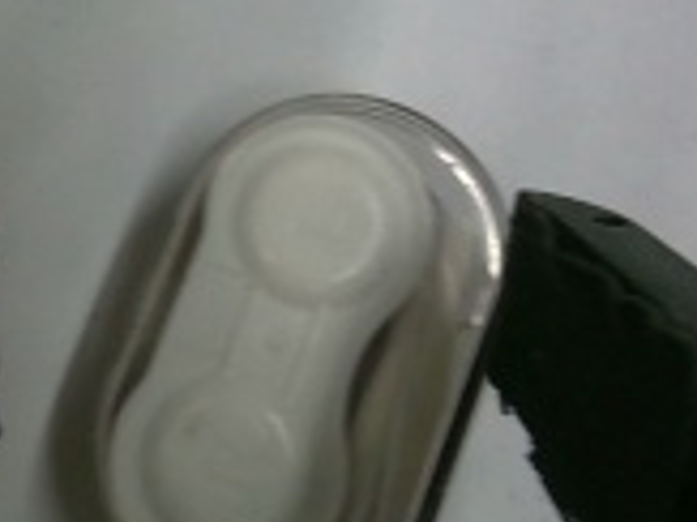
Distance of pixel (506, 126) from camera < 2.7 inches?
Answer: No.
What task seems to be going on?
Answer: Possibly gripping or moving a container
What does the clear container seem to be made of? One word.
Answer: Plastic
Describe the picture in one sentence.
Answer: A blurry close-up shows a clear rounded container holding a white piece with two round ends, next to a dark gripper finger on a pale surface.
Depth reading at pixel (677, 53) (inches)?
Answer: 5.6 inches.
Please tell me the depth of the case seen at (301, 357) as seen from the camera. Use inches.
Answer: 4.2 inches.
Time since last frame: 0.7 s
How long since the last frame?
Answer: 0.7 s
